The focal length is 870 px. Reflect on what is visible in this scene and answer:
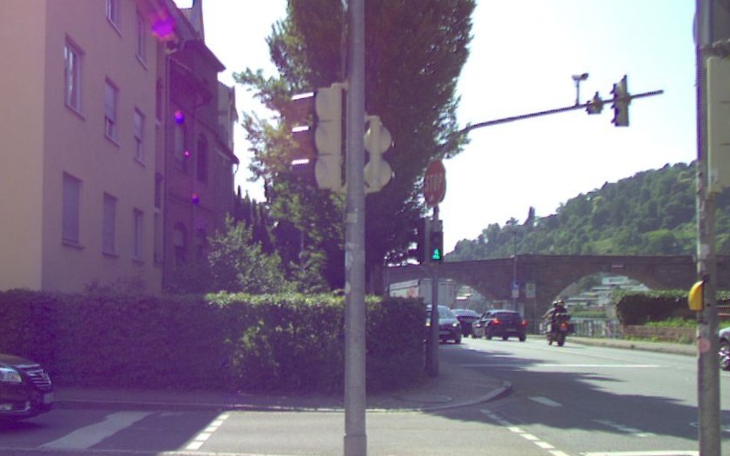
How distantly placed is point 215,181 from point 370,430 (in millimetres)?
24746

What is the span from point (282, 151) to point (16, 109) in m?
10.9

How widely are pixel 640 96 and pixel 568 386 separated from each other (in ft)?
17.7

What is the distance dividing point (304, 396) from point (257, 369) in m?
0.88

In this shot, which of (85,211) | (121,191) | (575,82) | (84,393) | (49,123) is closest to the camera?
(84,393)

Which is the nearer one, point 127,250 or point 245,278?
point 245,278

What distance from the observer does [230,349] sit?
14050 mm

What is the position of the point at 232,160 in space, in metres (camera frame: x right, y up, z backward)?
(-5.65, 2.80, -36.55)

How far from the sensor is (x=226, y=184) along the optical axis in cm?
3610

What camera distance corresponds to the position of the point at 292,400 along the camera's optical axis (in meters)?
13.6

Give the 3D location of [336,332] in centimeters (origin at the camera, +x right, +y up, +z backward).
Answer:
(-49, -167, -1438)

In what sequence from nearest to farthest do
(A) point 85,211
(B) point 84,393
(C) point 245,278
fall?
1. (B) point 84,393
2. (A) point 85,211
3. (C) point 245,278

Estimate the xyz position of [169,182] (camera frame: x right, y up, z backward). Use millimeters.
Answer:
(-6508, 1480, -28436)

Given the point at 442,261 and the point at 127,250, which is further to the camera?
the point at 127,250

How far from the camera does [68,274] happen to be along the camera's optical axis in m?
17.1

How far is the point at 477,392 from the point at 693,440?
198 inches

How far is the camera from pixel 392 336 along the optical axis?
14.7m

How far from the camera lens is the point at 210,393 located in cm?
1414

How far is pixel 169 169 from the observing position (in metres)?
28.5

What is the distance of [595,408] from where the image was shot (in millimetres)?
13389

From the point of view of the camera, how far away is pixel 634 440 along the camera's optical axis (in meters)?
10.0

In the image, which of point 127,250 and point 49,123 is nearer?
point 49,123

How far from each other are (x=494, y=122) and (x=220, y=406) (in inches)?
301
